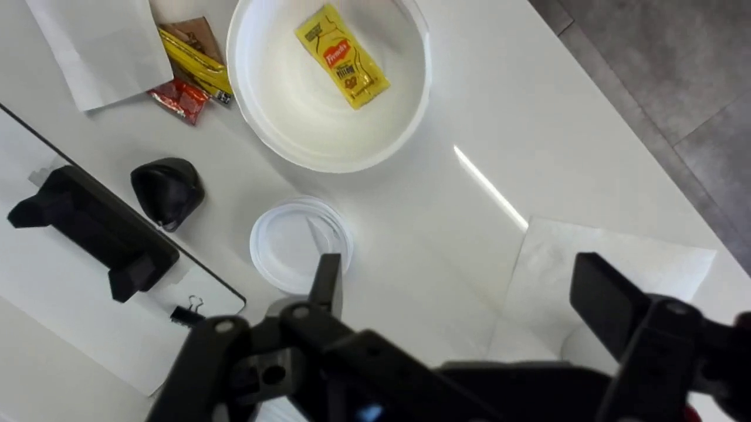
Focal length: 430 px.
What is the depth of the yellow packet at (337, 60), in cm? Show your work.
Actual size ≈ 3.6 cm
Edges: (325, 70), (359, 44)
Apparent size = √((359 - 325)² + (70 - 44)²) = 43 px
Depth = focal length · actual size / apparent size = 430 · 3.6 / 43 = 36.0 cm
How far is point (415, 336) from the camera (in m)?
0.47
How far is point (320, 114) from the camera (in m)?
0.38
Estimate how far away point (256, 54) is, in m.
0.34
